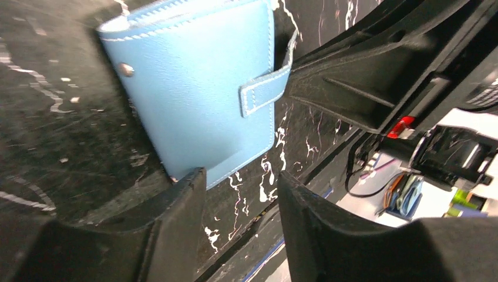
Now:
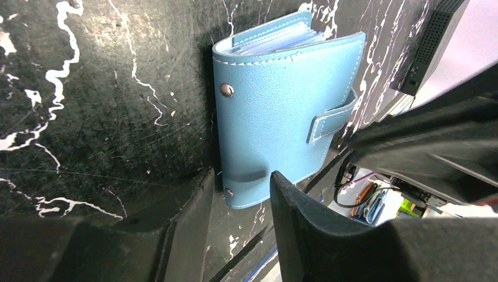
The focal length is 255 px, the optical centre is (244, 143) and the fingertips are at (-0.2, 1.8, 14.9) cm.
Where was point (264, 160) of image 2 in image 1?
[198, 140]
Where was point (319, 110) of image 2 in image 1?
[242, 80]
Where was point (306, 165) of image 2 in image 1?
[253, 142]
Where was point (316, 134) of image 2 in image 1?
[249, 105]
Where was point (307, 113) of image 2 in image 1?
[228, 84]
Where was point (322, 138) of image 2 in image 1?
[260, 110]
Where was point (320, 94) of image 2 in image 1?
[237, 62]
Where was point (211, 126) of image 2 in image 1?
[133, 111]
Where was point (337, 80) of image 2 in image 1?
[251, 44]
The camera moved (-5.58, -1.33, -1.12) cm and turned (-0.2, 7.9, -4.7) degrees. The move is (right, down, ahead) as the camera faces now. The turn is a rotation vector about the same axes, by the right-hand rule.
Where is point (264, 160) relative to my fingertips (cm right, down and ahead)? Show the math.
In image 1: (198, 140)
Lens distortion: small
Without the rotation = (198, 140) rotated by (0.2, -7.9, 4.7) degrees = (161, 134)
Disparity in x = 161 - 264 = -103 px
Pixels from centre = 161 - 244 = -83 px
Depth = (focal length * move right - pixels from centre * move ahead) / disparity = (255 * (-5.58) - (-83) * (-1.12)) / (-103) = (-1422.9 - 92.96) / (-103) = -1515.86 / (-103) = 14.7 cm
Right of the camera = (x - centre x) * depth / focal length = (264 - 244) * 14.7 / 255 = 1.2 cm
Down from the camera = (y - centre y) * depth / focal length = (160 - 143) * 14.7 / 255 = 1.0 cm
From the fingertips = (right, down, depth) - fingertips = (1.2, 1.0, 14.7) - (-0.2, 1.8, 14.9) = (1.4, -0.8, -0.2) cm
Is that point where the fingertips would close? yes
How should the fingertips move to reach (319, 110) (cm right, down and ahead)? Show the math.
In image 1: (242, 80)
Lens distortion: small
Without the rotation = (242, 80) rotated by (0.2, -7.9, 4.7) degrees = (212, 77)
Disparity in x = 212 - 319 = -107 px
Pixels from centre = 212 - 244 = -32 px
Depth = (focal length * move right - pixels from centre * move ahead) / disparity = (255 * (-5.58) - (-32) * (-1.12)) / (-107) = (-1422.9 - 35.84) / (-107) = -1458.74 / (-107) = 13.6 cm
Right of the camera = (x - centre x) * depth / focal length = (319 - 244) * 13.6 / 255 = 4.0 cm
Down from the camera = (y - centre y) * depth / focal length = (110 - 143) * 13.6 / 255 = -1.8 cm
From the fingertips = (right, down, depth) - fingertips = (4.0, -1.8, 13.6) - (-0.2, 1.8, 14.9) = (4.2, -3.6, -1.3) cm
Is that point where the fingertips would close? no
